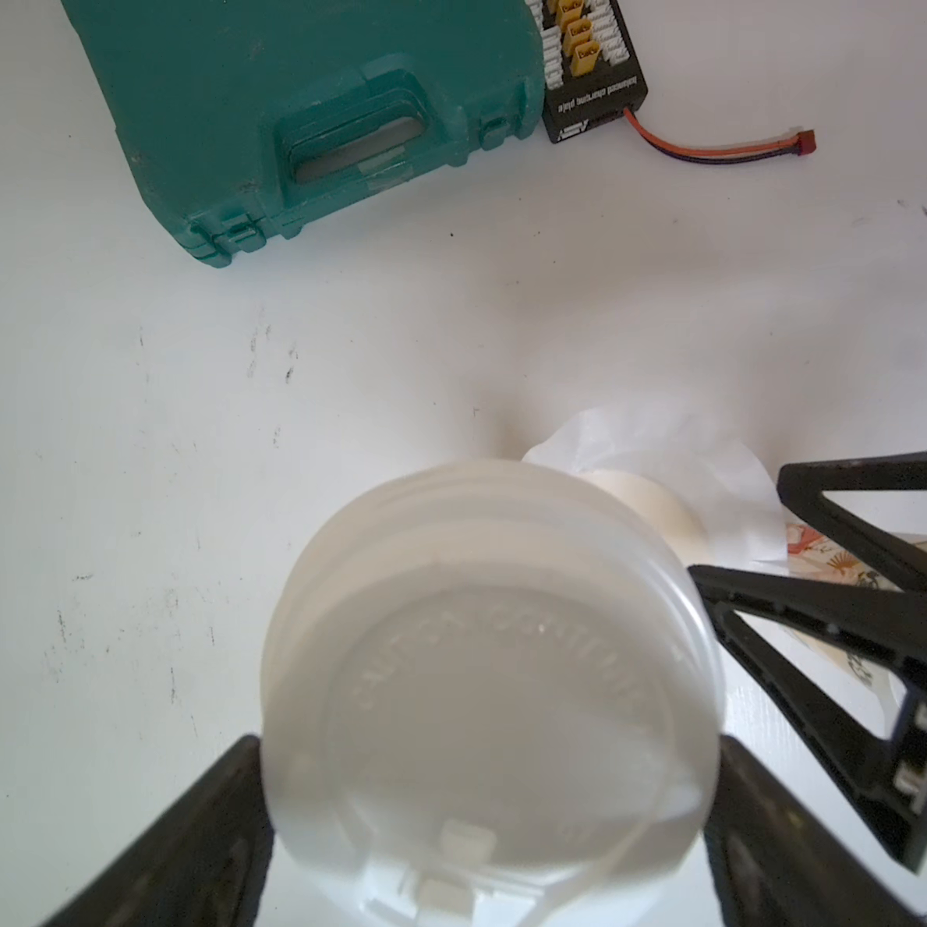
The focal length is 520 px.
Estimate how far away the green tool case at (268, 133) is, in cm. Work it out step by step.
True size ≈ 23.9 cm
Edge pixels: (117, 133), (531, 133)
Size in the image = 531 − 117 = 414 px
Depth = focal length × true size / size in the image = 520 × 23.9 / 414 = 30.0 cm
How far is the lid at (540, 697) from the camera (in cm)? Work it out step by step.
True size ≈ 7.2 cm
Edge pixels: (263, 700), (720, 696)
Size in the image = √((720 − 263)² + (700 − 696)²) = 457 px
Depth = focal length × true size / size in the image = 520 × 7.2 / 457 = 8.2 cm
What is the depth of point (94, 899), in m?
0.06
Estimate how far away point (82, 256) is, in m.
0.34
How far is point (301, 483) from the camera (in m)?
0.35
